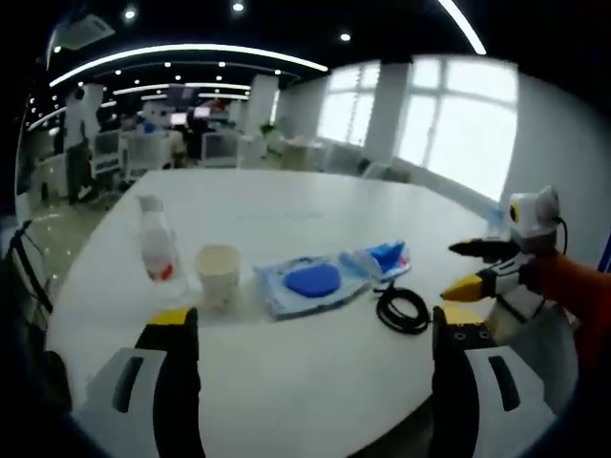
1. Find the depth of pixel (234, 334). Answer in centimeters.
Pixel (234, 334) sits about 23.1cm away.
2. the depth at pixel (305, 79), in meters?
About 4.759m from the camera.
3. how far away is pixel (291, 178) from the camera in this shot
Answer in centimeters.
The camera is 103.7cm from pixel (291, 178).
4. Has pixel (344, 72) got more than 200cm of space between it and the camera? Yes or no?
yes
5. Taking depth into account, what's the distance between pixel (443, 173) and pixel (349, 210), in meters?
2.123m or so.
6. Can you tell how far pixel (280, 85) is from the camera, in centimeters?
Close to 534.2cm.
